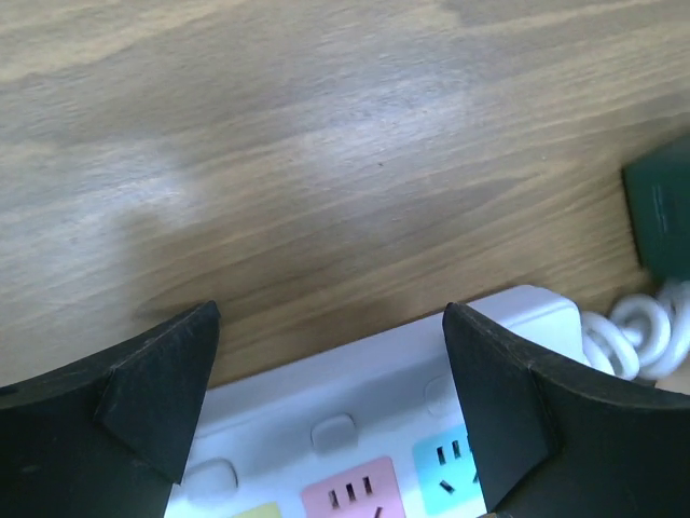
**Question:** If a wiper moved rightward across the whole photo, which would it pass later, the power strip or the dark green cube at (658,180)?
**Answer:** the dark green cube

**Question:** If someone behind the camera can't find the power strip, should I say check to the left or right of the dark green cube at (658,180)?
**Answer:** left

